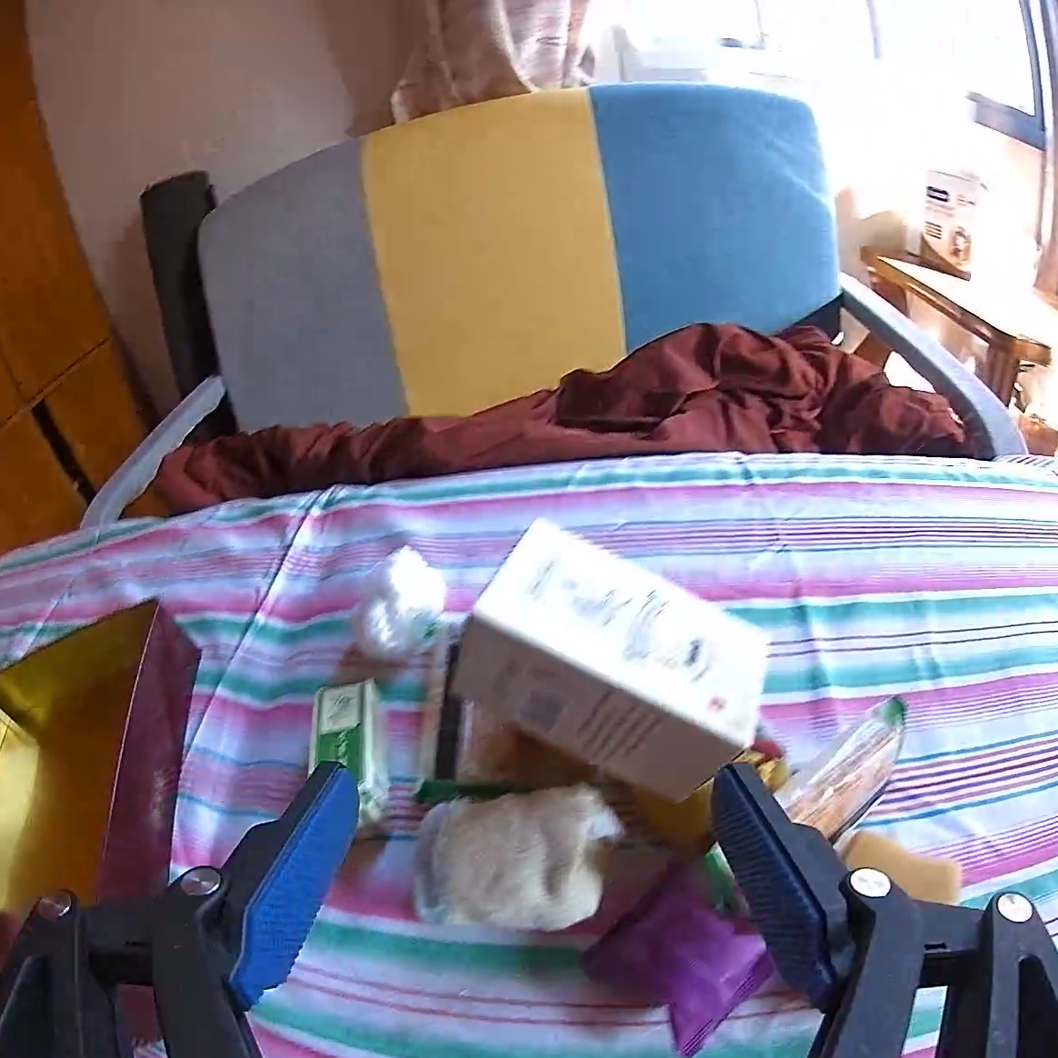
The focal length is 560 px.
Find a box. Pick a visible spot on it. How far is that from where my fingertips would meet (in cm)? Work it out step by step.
Where the fingertips would meet: pixel (537, 767), depth ≈ 12.9 cm
Box: pixel (578, 645), depth ≈ 16.8 cm
Ahead = object depth − fingertip depth = 16.8 − 12.9 = 3.9 cm
Right of the fingertips ≈ 1.3 cm
Down from the fingertips ≈ -2.7 cm
Distance = √(ahead² + right² + down²) = √(3.9² + 1.3² + (-2.7)²) = 4.9 cm
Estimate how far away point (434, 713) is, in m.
0.264
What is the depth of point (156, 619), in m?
0.297
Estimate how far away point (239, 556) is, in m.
0.412
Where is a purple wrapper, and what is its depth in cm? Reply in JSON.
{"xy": [673, 953], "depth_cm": 16.5}
